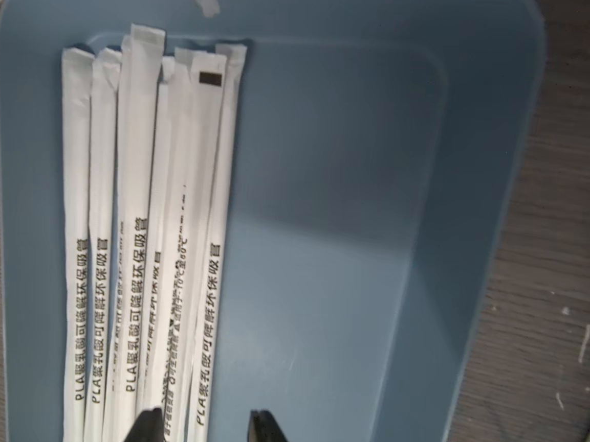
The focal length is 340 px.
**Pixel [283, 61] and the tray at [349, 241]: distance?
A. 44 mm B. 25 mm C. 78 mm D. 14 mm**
C.

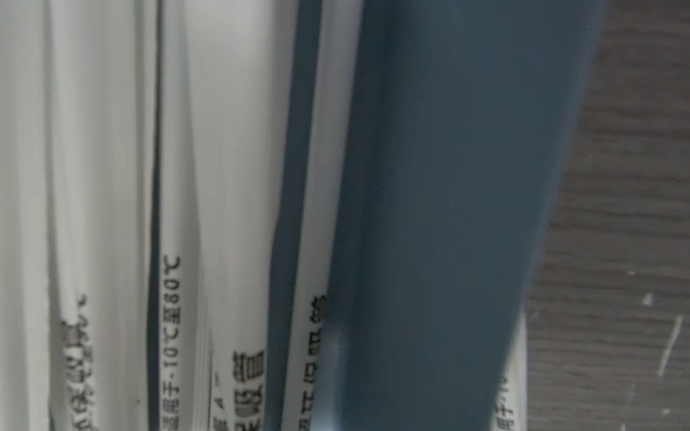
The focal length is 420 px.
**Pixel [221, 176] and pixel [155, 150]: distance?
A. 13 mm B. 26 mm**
A.

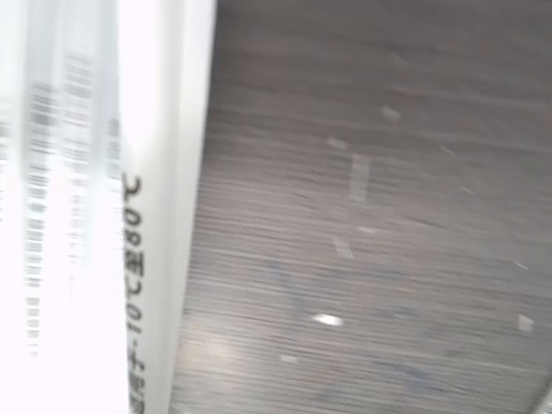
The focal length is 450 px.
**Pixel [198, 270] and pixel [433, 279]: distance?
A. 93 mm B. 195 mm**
A.

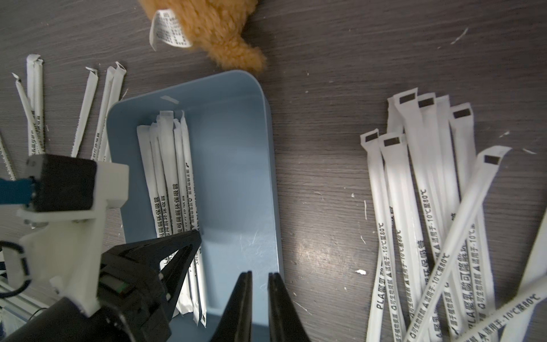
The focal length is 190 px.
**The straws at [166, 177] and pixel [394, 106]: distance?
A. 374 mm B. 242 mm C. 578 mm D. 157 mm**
B.

